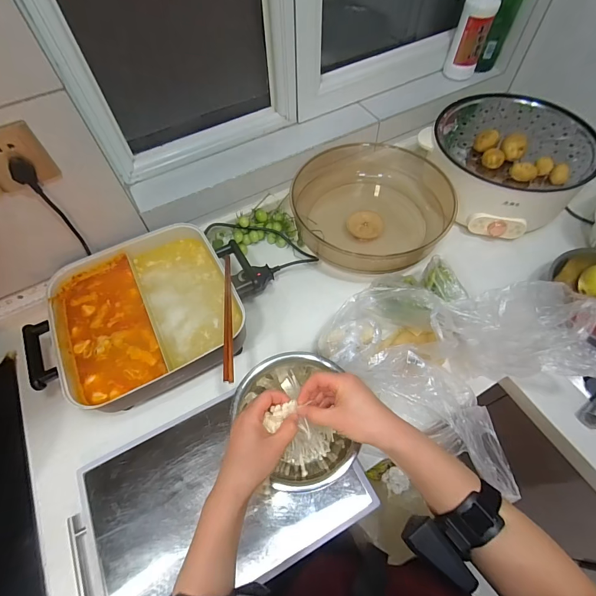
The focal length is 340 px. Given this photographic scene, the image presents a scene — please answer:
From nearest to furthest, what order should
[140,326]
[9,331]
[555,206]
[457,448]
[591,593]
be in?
1. [591,593]
2. [457,448]
3. [140,326]
4. [9,331]
5. [555,206]

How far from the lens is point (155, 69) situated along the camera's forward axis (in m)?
0.62

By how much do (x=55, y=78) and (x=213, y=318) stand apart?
410 mm

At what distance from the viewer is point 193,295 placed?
648mm

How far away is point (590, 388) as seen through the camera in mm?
609

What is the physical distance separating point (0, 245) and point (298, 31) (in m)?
0.75

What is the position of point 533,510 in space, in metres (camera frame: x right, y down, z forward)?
(0.548, 0.496, 0.770)

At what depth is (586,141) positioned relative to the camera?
74.8 centimetres

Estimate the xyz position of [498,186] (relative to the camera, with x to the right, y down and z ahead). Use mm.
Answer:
(426, -236, 724)

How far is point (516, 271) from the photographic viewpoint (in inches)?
31.43

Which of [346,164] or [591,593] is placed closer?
[591,593]

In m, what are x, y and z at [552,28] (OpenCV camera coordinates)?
(0.624, -0.662, 0.853)

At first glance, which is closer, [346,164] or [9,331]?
[9,331]

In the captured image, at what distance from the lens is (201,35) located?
63.2cm

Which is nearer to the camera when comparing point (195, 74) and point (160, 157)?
point (195, 74)

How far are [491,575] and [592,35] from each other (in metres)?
1.15

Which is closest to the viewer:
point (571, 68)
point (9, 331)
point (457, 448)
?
point (457, 448)

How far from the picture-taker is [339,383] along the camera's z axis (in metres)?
0.39

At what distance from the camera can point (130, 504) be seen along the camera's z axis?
50.6 cm

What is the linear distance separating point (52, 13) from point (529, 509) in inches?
51.84

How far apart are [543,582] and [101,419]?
0.66 metres

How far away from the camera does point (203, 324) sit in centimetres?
61.1

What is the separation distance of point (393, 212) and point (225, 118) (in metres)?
0.45
